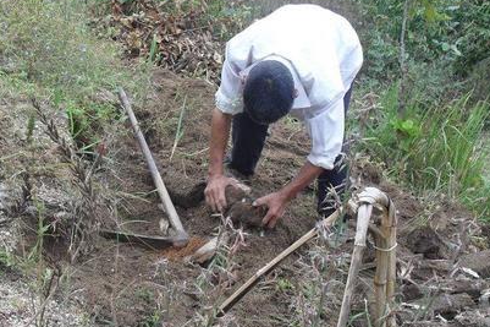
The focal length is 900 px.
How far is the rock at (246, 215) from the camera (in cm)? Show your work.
Opposite edges: (227, 213), (265, 213)
Real span ≈ 16.7 cm
Apparent span = 265 - 227 = 38 px
Distance from the camera = focal length · real span / apparent span = 900 · 16.7 / 38 = 395.5 cm
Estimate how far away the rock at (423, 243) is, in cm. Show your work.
Opposite edges: (403, 241), (443, 241)
Real span ≈ 18.4 cm
Apparent span = 443 - 403 = 40 px
Distance from the camera = focal length · real span / apparent span = 900 · 18.4 / 40 = 414.0 cm
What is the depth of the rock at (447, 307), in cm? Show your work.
Opposite edges: (425, 311), (470, 295)
Real span ≈ 18.9 cm
Apparent span = √((470 - 425)² + (311 - 295)²) = 48 px
Distance from the camera = focal length · real span / apparent span = 900 · 18.9 / 48 = 354.4 cm
